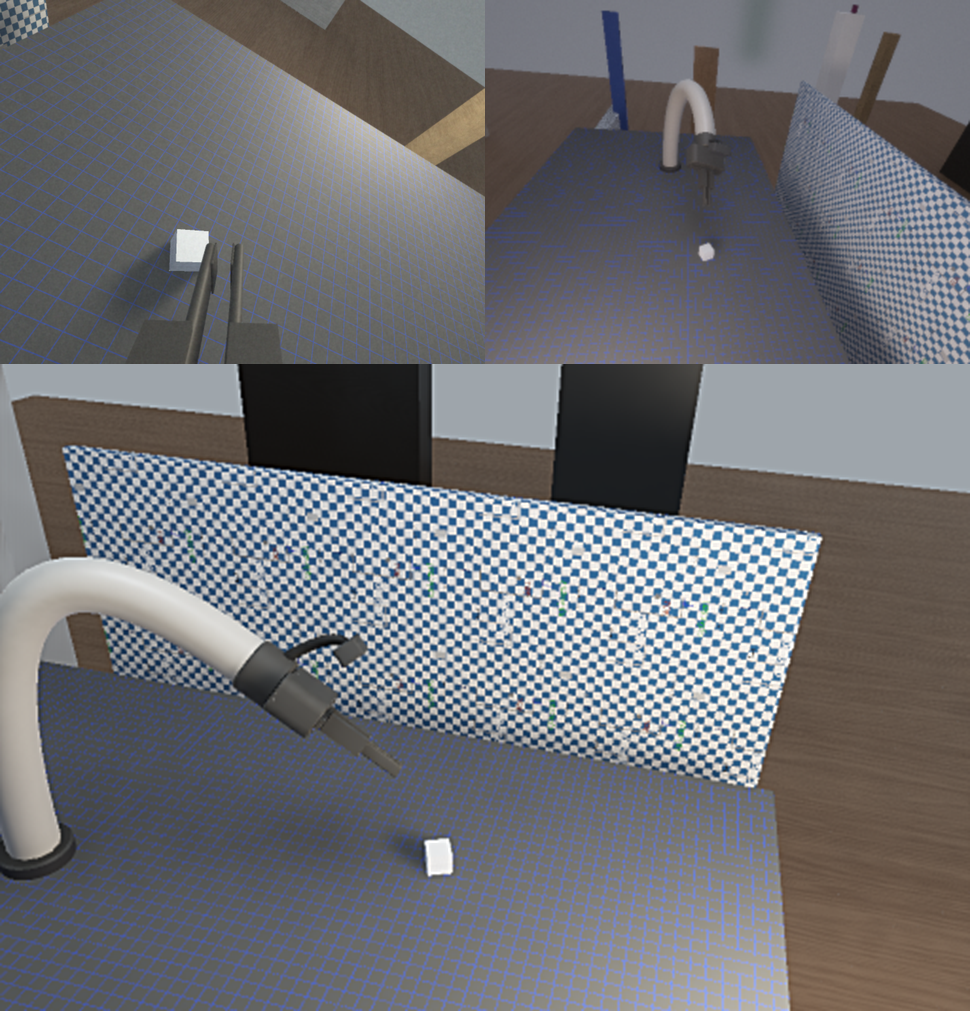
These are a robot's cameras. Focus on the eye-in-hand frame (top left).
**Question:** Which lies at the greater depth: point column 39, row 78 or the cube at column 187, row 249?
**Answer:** Point column 39, row 78.

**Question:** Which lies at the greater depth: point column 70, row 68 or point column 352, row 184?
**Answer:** Point column 352, row 184.

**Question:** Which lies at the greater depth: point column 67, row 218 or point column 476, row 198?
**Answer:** Point column 476, row 198.

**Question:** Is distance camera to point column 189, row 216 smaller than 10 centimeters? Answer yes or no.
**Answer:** No.

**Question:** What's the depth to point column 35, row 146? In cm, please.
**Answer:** About 27.4 centimeters.

